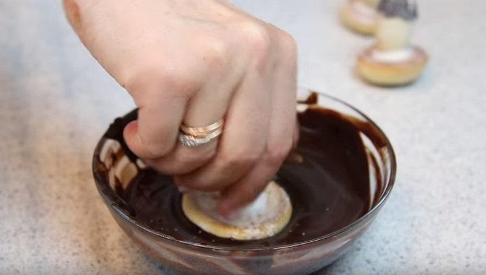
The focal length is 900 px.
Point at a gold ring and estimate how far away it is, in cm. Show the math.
Location: (198, 139)
Edges: (179, 141), (222, 131)
Size in pixels = √((222 − 179)² + (141 − 131)²) = 44 px
Real size ≈ 2.0 cm
Depth = focal length × real size / size in pixels = 900 × 2.0 / 44 = 40.9 cm
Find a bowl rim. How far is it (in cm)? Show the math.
Location: (271, 248)
Edges: (110, 209), (393, 180)
Size in pixels = √((393 − 110)² + (209 − 180)²) = 284 px
Real size ≈ 13.0 cm
Depth = focal length × real size / size in pixels = 900 × 13.0 / 284 = 41.2 cm
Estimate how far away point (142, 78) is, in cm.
38.4
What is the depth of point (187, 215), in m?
0.458
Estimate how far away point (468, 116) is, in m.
0.566
